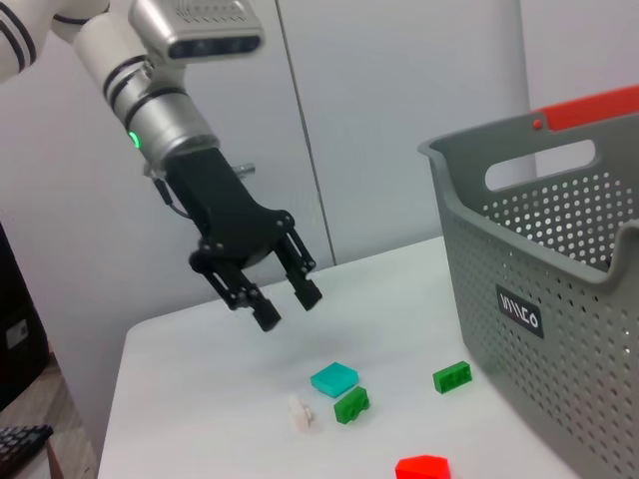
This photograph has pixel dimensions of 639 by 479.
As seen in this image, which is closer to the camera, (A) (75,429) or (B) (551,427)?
(B) (551,427)

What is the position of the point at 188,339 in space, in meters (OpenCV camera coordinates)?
(-0.167, 0.119, 0.735)

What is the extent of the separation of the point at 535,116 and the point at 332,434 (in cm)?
33.5

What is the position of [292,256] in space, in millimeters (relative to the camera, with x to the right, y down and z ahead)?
(-29, 13, 526)

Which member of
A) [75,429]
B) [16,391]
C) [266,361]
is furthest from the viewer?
[75,429]

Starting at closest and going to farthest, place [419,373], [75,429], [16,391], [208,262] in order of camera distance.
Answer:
[208,262]
[419,373]
[16,391]
[75,429]

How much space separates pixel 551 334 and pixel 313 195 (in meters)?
0.509

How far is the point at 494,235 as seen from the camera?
391mm

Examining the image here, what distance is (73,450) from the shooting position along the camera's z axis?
1998 mm

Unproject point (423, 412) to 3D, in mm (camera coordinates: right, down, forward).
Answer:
(81, 141, 501)

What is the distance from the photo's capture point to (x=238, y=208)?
49.6 centimetres

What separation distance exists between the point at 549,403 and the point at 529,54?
56.7cm

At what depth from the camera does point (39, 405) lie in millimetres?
2347

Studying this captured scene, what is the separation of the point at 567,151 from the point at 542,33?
16.7cm

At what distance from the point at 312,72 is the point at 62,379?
217.4 centimetres

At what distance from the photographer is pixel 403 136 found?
840 millimetres

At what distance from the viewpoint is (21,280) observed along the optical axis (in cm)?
96.9

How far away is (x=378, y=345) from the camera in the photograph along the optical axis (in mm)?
617

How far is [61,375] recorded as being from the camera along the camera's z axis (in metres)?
2.548

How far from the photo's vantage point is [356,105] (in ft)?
2.676

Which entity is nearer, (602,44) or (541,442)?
(541,442)

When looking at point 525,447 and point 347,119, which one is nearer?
point 525,447

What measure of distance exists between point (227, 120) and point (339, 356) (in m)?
0.357
